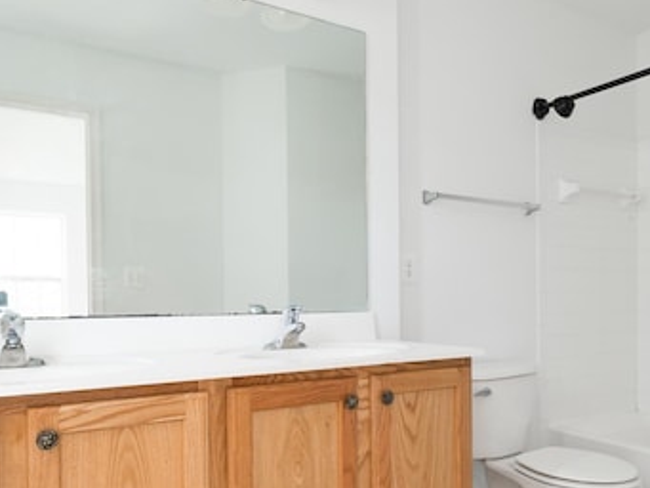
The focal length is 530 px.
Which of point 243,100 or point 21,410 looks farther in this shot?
point 243,100

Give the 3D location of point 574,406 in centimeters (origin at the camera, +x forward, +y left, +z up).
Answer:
(249, -123, -81)

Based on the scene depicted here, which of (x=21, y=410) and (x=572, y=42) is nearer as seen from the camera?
(x=21, y=410)

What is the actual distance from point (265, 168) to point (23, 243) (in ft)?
2.44

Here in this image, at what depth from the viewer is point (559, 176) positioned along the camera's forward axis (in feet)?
8.56

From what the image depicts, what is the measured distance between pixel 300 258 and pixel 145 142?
1.93ft

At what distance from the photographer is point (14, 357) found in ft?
3.93

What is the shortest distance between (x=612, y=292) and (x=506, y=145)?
39.8 inches

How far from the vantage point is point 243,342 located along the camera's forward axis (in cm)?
160

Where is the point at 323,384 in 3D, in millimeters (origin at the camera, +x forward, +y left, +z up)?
(1194, 5, -329)

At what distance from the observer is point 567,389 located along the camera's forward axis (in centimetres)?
248

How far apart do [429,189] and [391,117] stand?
36cm

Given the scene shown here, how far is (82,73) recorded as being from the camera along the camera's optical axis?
1527 millimetres

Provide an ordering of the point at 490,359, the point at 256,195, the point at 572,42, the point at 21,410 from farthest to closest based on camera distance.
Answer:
1. the point at 572,42
2. the point at 490,359
3. the point at 256,195
4. the point at 21,410

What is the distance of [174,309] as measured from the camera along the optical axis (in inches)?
60.4

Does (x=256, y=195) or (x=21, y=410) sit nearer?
(x=21, y=410)

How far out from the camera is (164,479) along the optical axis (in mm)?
992

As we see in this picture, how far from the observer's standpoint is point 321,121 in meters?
1.89

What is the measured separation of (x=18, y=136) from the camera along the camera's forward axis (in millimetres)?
1433

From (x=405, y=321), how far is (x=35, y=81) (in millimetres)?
1434

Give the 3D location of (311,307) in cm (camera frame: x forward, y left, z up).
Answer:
(176, 5, -22)

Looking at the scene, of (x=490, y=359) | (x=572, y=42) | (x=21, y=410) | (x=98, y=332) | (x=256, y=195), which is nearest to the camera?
(x=21, y=410)

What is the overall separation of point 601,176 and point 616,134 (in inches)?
10.9
